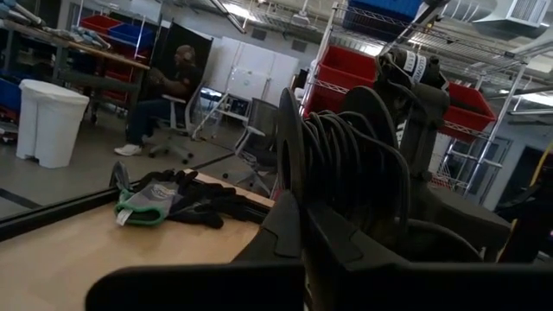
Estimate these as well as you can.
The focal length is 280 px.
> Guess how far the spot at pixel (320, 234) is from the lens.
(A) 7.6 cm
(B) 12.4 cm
A
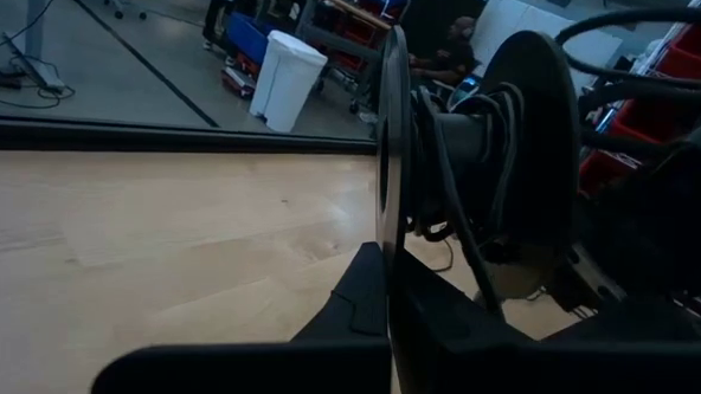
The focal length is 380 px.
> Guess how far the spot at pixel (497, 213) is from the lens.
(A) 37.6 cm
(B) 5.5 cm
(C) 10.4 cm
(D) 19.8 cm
C
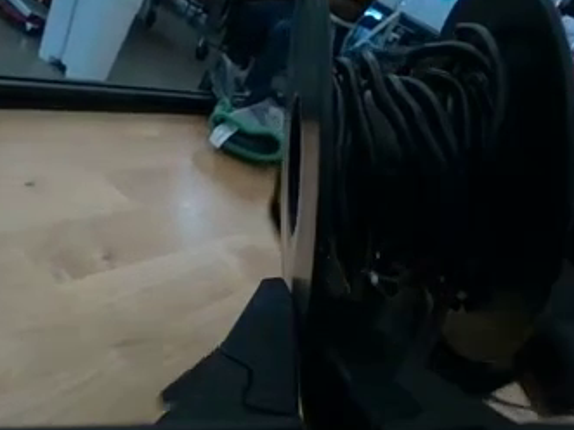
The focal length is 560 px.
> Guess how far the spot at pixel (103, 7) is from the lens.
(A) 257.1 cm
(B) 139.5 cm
A
